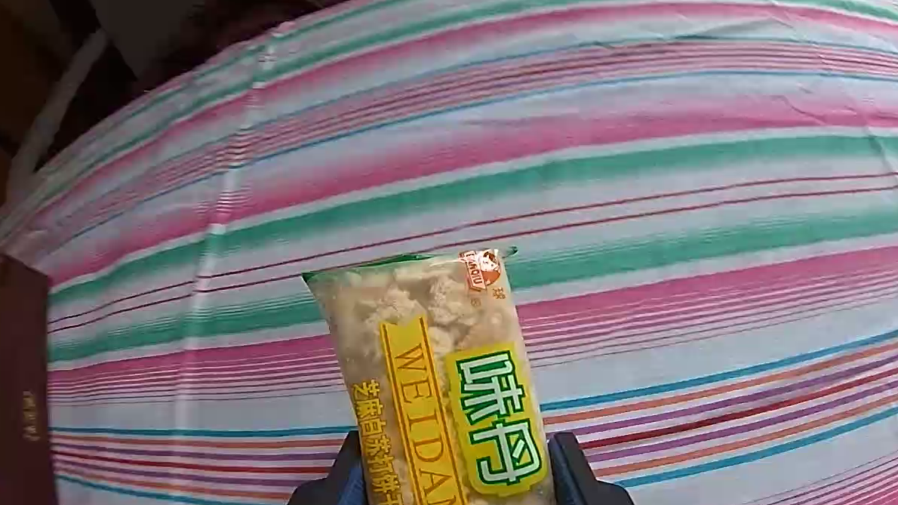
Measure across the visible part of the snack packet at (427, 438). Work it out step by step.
Real span ≈ 4.1 cm
Edges: (361, 453), (540, 415)
Span in the image = √((540 - 361)² + (453 - 415)²) = 183 px
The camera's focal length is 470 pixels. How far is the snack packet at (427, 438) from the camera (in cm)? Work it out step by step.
Distance from the camera = focal length × real span / span in the image = 470 × 4.1 / 183 = 10.5 cm
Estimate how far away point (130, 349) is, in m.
0.205
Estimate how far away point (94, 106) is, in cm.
74.3
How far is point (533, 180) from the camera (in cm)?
18.1
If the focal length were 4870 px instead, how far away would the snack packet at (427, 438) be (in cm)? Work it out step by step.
Distance from the camera = focal length × real span / span in the image = 4870 × 4.1 / 183 = 109.1 cm
